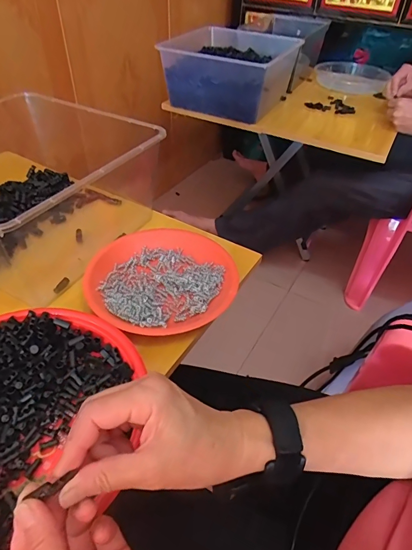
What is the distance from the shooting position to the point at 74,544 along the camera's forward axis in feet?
0.823

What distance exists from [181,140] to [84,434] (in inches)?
54.45

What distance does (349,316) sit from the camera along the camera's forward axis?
1155mm

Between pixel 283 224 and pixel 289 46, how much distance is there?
1.636 ft

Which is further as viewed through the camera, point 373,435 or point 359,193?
point 359,193

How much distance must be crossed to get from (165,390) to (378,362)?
1.114ft

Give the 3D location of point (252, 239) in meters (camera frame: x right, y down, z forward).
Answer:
(0.165, -0.125, 1.294)

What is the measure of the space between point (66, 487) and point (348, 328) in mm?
1023

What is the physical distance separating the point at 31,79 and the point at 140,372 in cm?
85.2

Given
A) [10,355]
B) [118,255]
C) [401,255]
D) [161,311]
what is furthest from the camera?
[401,255]

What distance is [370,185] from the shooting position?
939 millimetres

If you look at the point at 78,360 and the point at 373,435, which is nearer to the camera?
the point at 373,435

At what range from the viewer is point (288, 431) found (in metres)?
0.270

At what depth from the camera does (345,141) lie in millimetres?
1120

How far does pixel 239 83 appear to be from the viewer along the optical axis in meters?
0.857

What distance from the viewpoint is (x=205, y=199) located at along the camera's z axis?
1701mm

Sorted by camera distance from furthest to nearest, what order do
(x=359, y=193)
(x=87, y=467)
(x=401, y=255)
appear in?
1. (x=401, y=255)
2. (x=359, y=193)
3. (x=87, y=467)

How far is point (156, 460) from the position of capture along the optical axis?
0.239 meters

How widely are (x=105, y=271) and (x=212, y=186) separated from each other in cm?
130.2

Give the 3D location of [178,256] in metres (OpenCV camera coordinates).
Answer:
(-0.040, -0.026, 0.532)

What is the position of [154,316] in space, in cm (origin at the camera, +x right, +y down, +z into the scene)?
(-6.3, 5.0, 44.5)

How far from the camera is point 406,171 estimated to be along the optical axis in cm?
98.2

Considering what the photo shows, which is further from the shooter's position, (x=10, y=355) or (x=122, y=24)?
(x=122, y=24)
